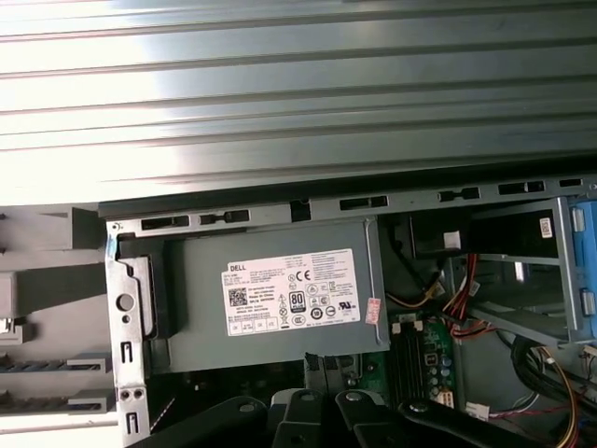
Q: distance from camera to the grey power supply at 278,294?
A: 21.5 cm
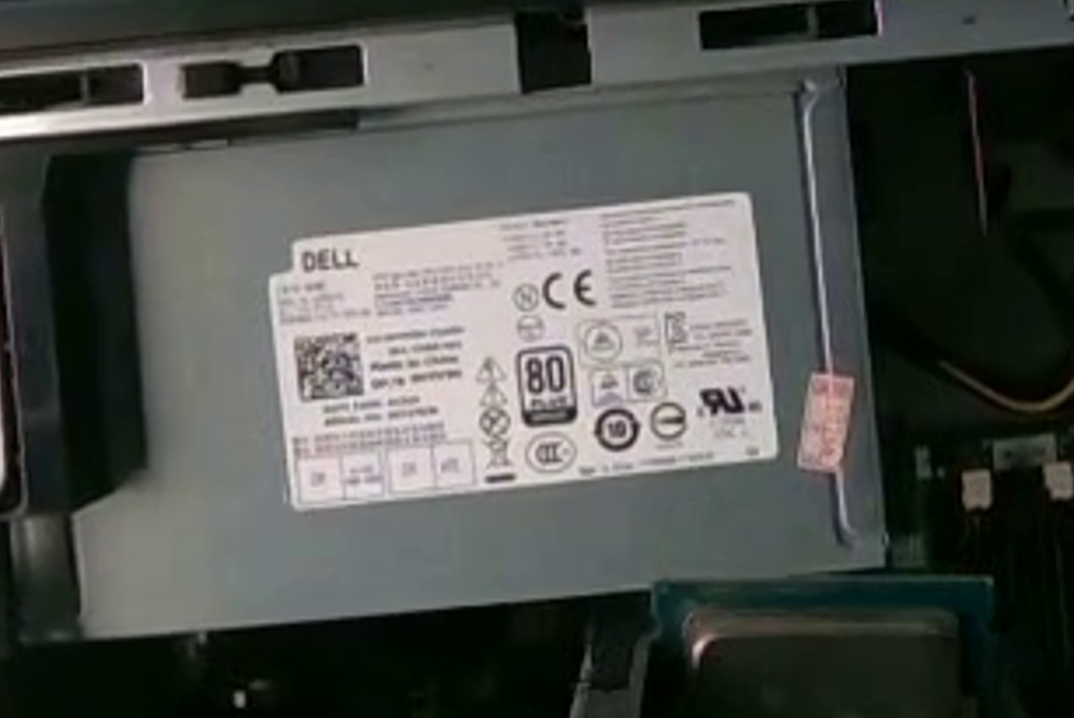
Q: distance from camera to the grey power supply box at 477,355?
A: 21.9 cm
